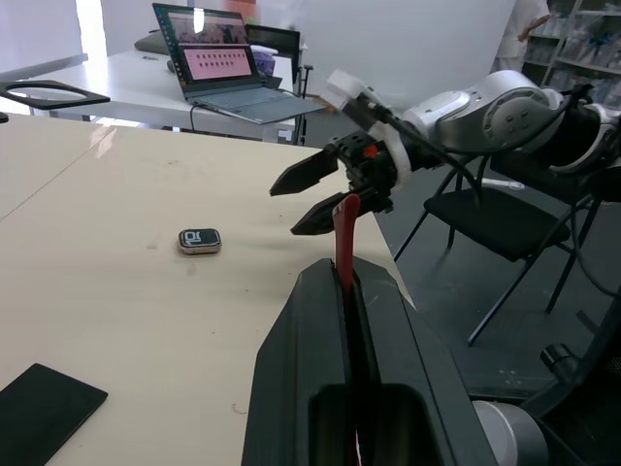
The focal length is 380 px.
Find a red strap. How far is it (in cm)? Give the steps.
Position in the image: (345, 213)
Edge pixels: (339, 279), (348, 196)
Size in pixels = √((348 − 339)² + (279 − 196)²) = 83 px
True size ≈ 1.8 cm
Distance = focal length × true size / size in pixels = 380 × 1.8 / 83 = 8.2 cm
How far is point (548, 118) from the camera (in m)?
0.317
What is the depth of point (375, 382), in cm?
6.0
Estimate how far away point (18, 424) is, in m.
0.212
